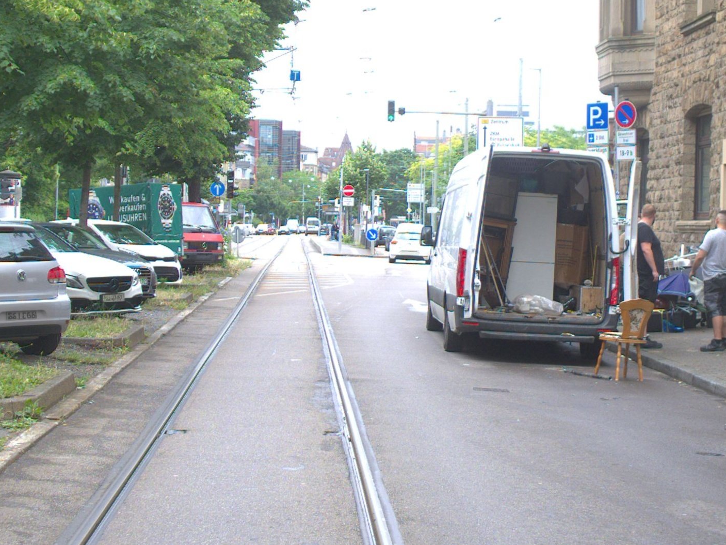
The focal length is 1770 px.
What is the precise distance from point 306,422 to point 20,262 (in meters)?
5.46

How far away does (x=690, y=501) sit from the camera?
10.7m

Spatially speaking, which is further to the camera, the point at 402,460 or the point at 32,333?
the point at 32,333

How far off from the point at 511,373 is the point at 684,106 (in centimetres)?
1441

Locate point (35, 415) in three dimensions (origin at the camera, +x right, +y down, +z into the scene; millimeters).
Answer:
(-2430, 1050, 13086)

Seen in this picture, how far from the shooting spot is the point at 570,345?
825 inches

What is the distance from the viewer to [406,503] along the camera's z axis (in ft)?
33.0

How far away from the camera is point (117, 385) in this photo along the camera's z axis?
53.0ft

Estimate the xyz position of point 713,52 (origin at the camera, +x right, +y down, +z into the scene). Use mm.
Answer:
(6018, -3742, 30454)

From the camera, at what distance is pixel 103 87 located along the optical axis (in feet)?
67.5

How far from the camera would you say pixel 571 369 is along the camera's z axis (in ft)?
67.6

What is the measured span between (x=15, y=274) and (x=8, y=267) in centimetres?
10

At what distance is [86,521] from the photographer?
30.1 ft

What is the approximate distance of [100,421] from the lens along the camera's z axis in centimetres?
1361

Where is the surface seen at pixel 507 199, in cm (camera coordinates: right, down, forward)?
(183, -92, 2245)

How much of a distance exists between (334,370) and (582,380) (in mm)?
2645

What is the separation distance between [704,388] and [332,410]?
5.86 m

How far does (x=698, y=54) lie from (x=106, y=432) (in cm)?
2098

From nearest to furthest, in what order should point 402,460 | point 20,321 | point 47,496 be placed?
point 47,496 → point 402,460 → point 20,321

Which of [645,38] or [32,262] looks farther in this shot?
[645,38]

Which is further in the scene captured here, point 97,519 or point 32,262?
point 32,262

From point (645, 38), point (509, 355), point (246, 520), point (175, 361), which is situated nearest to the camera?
point (246, 520)

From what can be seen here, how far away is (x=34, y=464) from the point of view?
10937mm
